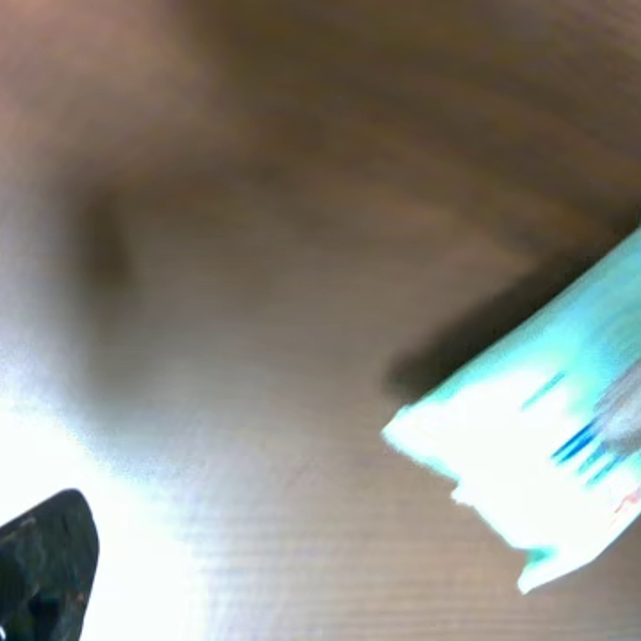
Q: left or right to line up w/ the green packet?
A: Right.
Q: Robot, how far forward along the tool axis is the green packet from your fingertips? Round it.
A: 7 centimetres.
